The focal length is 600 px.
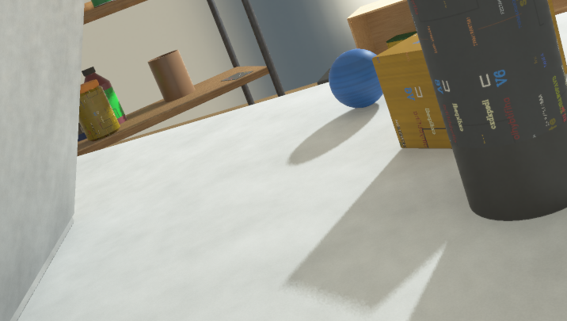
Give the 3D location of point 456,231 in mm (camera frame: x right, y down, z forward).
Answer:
(87, 36, 304)

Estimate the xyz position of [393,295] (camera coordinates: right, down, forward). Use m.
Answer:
(0.050, 0.061, 0.272)

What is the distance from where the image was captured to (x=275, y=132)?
0.624m

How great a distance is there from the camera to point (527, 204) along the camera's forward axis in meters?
0.287

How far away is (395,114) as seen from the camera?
43.2cm

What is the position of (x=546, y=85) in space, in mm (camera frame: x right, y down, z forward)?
(118, -34, 271)

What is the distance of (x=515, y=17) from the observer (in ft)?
0.852

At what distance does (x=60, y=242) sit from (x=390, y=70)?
1.050ft

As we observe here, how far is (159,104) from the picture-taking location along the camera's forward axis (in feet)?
4.967

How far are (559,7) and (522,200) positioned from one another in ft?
5.173

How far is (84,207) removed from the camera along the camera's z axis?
24.62 inches

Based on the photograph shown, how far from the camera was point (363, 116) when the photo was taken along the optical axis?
1.843 ft

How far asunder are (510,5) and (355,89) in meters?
0.302

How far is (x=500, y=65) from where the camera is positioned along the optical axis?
266 mm

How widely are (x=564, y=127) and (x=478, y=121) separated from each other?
0.040 meters

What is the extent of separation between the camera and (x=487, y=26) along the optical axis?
0.856ft
